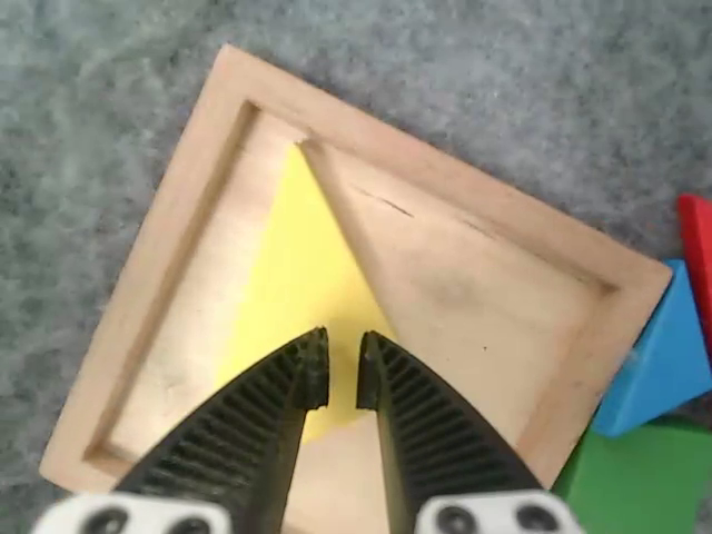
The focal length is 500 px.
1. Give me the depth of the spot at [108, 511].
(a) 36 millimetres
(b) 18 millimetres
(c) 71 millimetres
c
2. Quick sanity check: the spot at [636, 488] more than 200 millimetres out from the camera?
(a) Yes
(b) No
b
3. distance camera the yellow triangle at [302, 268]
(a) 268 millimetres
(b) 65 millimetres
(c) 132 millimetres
c
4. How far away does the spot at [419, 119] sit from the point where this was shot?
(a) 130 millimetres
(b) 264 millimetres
a
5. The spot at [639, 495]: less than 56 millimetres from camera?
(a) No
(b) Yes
a
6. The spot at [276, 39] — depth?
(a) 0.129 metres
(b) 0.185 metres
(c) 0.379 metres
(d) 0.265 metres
a
